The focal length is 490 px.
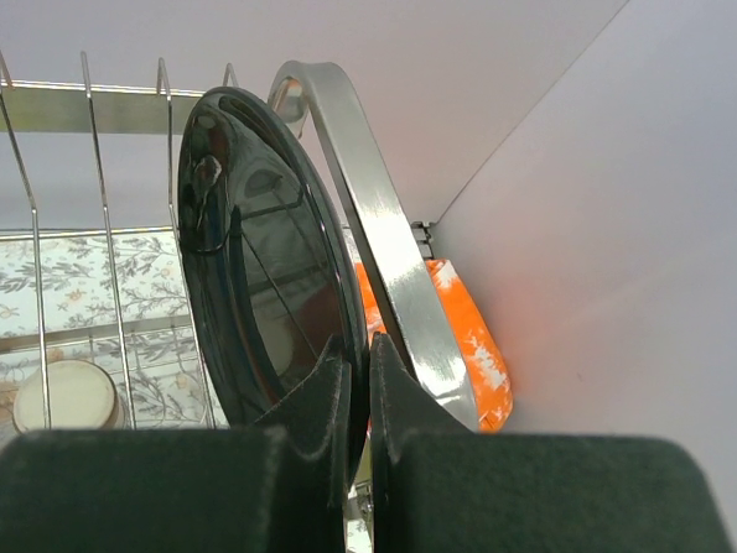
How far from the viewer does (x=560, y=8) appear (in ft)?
1.49

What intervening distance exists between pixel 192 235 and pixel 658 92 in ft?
1.42

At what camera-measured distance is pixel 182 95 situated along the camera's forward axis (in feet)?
0.77

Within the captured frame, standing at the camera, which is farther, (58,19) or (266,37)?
(266,37)

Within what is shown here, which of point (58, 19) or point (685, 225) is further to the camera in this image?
point (685, 225)

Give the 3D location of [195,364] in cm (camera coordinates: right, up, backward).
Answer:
(-19.1, -9.7, -53.4)

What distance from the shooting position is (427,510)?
0.100ft

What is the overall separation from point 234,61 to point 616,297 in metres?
0.43

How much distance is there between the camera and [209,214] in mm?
207

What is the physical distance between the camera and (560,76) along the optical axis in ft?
1.76

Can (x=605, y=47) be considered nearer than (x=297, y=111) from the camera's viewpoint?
No

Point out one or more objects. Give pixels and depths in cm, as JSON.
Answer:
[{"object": "black plate", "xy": [261, 265], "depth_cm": 18.9}]

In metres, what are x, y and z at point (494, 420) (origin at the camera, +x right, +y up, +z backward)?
(0.150, -0.171, -0.577)

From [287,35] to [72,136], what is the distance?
22.9 centimetres

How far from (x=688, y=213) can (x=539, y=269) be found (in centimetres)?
18.2

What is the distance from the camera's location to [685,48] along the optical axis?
1.360 ft

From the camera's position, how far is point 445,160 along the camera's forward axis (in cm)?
63.2

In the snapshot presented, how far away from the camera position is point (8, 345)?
47.6cm
